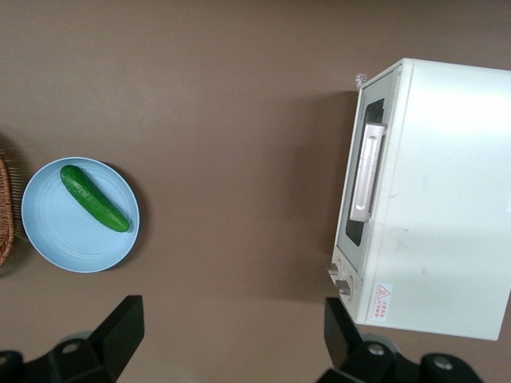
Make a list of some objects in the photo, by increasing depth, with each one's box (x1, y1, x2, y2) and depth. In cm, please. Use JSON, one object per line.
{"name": "white toaster oven", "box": [329, 59, 511, 340], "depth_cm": 40.4}
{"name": "green cucumber", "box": [60, 165, 130, 232], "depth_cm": 54.9}
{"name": "brown wicker basket", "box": [0, 156, 14, 266], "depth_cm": 57.7}
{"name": "light blue plate", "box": [22, 157, 140, 273], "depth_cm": 59.9}

